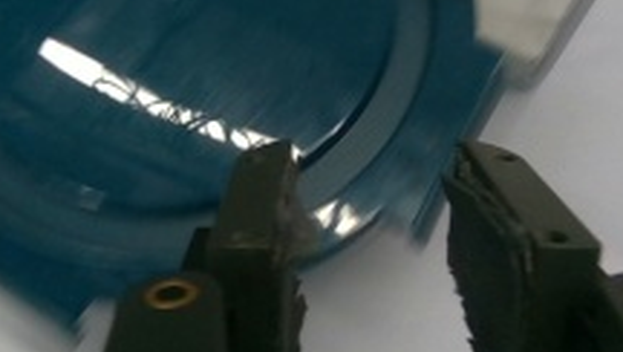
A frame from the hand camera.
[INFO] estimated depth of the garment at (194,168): Can't see any garment.
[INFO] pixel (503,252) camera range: 8.0 cm.
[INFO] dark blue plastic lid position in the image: (174,30)
